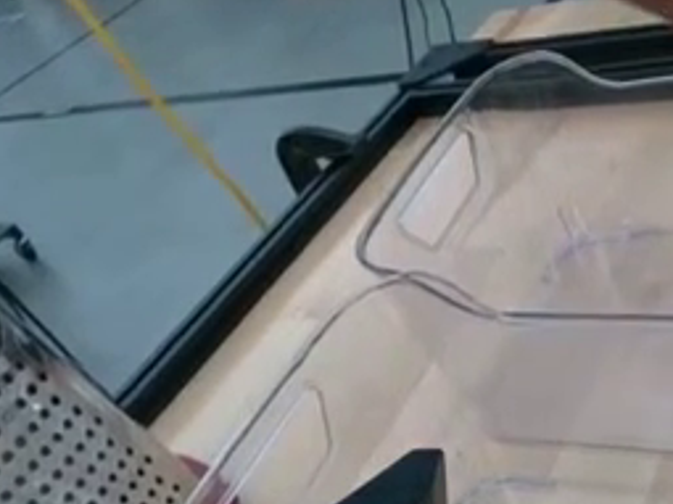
**Distance of pixel column 407, row 415 from camera < 30 cm?
a) No
b) Yes**
a) No

**how far away is pixel column 336, row 38 from the camera in this shot
a) 614 cm
b) 371 cm**
b) 371 cm

**Find the depth of pixel column 299, row 83.
a) 1158 cm
b) 633 cm
c) 190 cm
d) 347 cm**
d) 347 cm

**Would you say pixel column 552, row 452 lies more than 50 cm from where the camera is?
a) Yes
b) No**
b) No

**Depth to pixel column 96, row 288, please.
a) 298 cm
b) 200 cm
c) 444 cm**
a) 298 cm

**Give me the depth of pixel column 191, row 32.
a) 870 cm
b) 465 cm**
b) 465 cm

**Depth reading at pixel column 114, row 133?
a) 298 cm
b) 423 cm**
b) 423 cm

